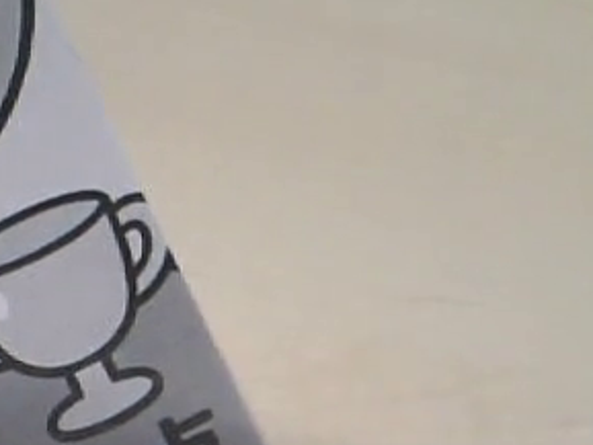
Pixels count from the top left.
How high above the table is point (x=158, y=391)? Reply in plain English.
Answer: Measured up from the table, point (x=158, y=391) is at 0 millimeters.
